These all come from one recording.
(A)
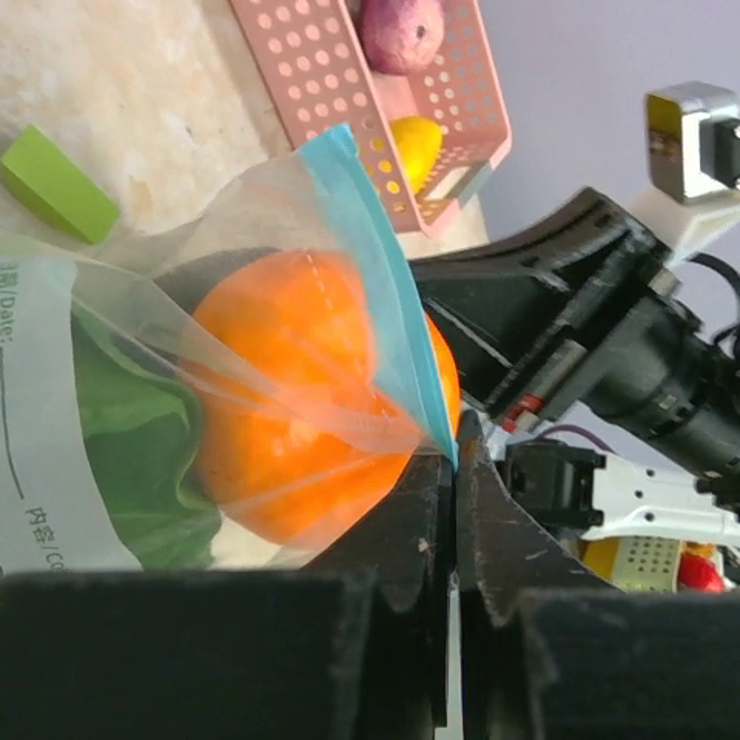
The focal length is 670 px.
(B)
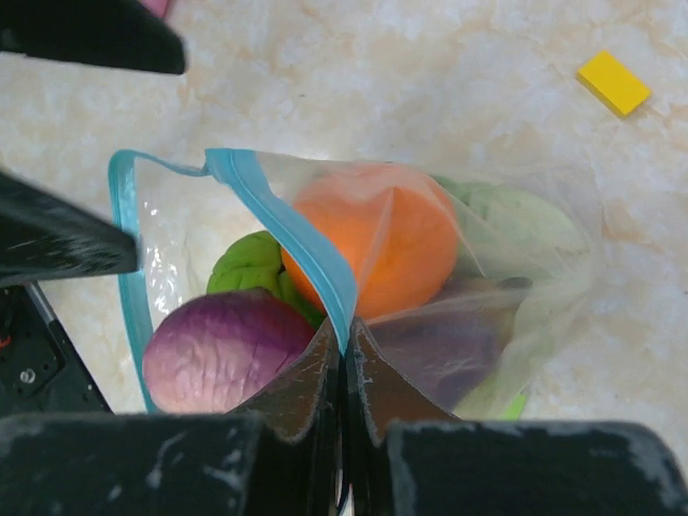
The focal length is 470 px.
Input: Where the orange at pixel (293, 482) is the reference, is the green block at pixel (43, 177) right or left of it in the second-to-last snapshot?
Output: Left.
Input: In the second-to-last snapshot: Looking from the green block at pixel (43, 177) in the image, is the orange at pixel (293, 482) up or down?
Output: Down.
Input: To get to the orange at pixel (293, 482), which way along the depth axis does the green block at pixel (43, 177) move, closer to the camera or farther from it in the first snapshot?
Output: Closer.
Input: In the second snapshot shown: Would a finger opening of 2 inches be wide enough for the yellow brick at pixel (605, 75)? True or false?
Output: True.
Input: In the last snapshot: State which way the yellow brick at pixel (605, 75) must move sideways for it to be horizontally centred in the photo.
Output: Left.
